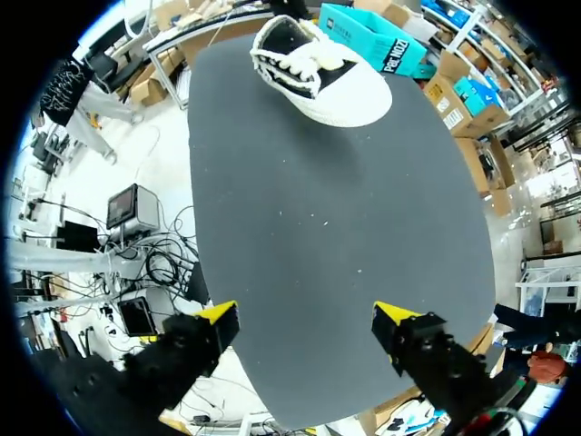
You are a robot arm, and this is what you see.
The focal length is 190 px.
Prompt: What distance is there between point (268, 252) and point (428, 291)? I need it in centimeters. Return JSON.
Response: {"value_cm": 31.7}

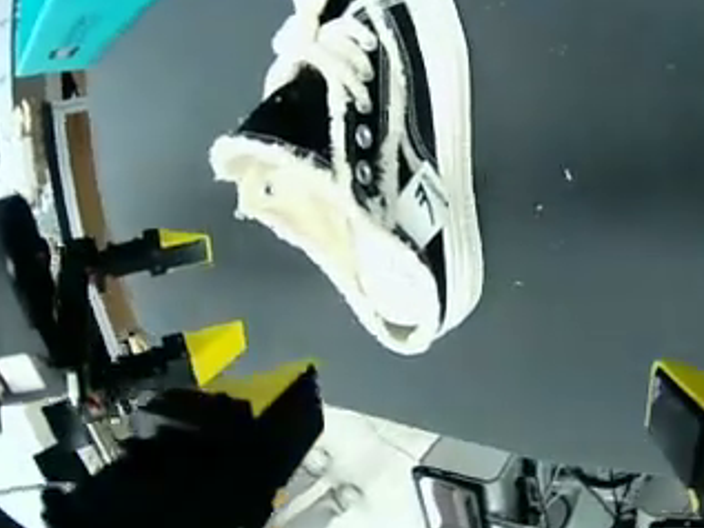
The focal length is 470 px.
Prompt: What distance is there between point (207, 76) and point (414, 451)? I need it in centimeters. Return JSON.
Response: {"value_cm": 148.0}

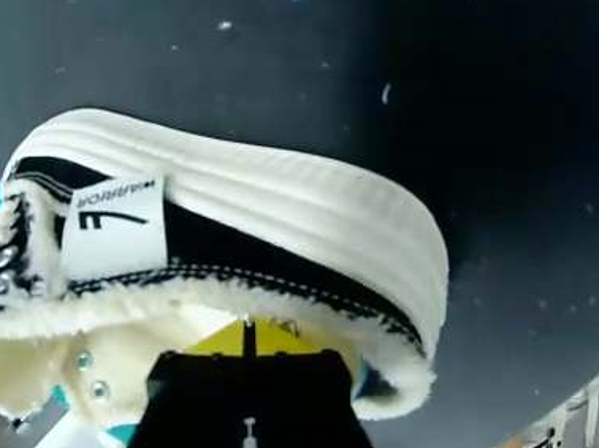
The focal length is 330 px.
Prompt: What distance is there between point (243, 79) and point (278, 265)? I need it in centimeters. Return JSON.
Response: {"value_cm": 5.8}

